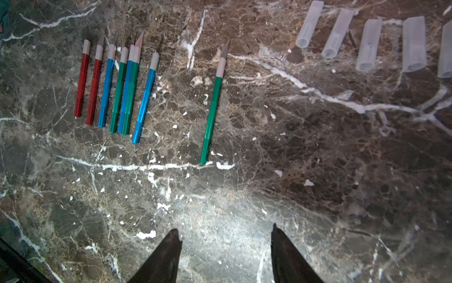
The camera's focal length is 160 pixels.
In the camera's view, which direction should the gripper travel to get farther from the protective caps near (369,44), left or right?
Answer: left
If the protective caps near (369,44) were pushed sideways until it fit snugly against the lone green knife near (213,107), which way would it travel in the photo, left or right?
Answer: left
